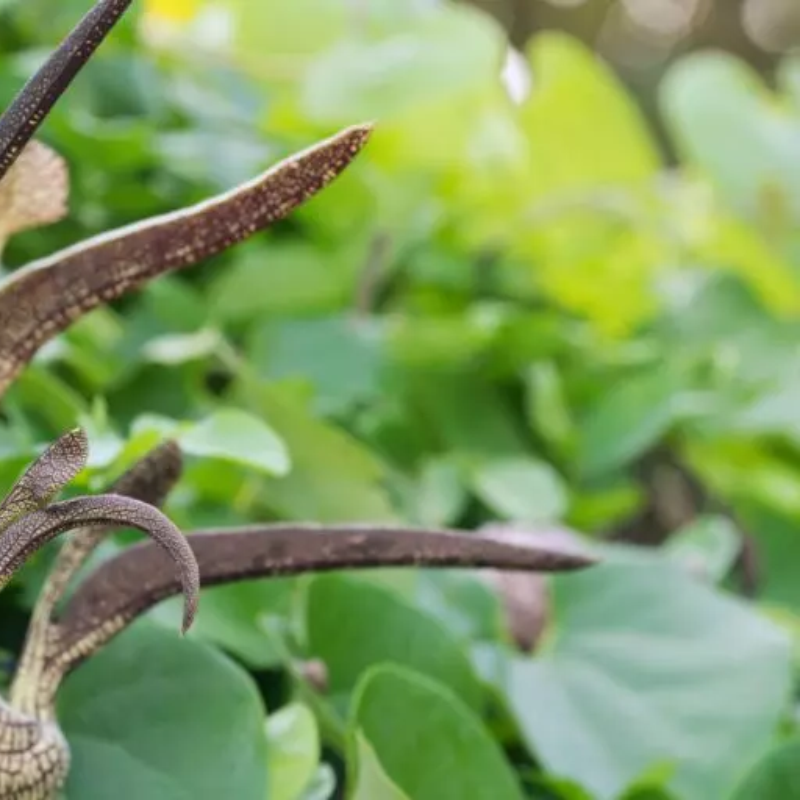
1. Sanity check: how long is the curved brown petal at pixel (271, 558) really in millimetres? No need to be exact. Reply in plain English.
Taking its longest dimension, the curved brown petal at pixel (271, 558) measures about 121 millimetres.
